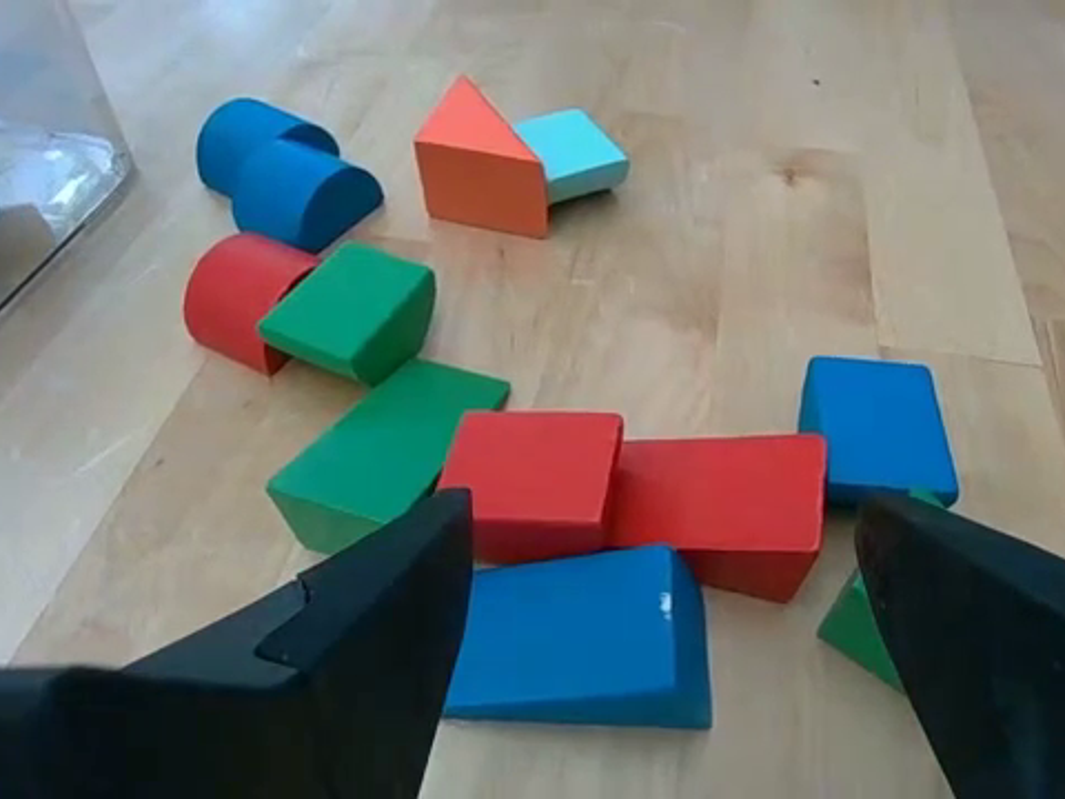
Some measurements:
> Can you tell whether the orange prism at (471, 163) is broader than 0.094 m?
no
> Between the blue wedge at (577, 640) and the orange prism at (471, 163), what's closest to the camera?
the blue wedge
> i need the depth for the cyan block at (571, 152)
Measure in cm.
23.3 cm
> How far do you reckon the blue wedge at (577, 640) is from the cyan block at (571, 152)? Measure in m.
0.160 m
